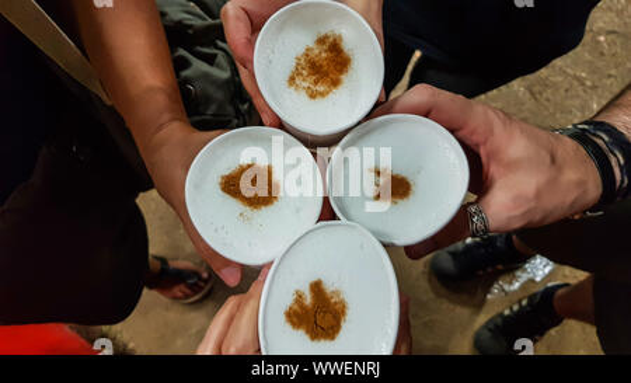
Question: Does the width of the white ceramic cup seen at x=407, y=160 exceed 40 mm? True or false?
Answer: true

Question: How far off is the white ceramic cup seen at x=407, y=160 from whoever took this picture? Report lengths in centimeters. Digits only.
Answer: 31.1

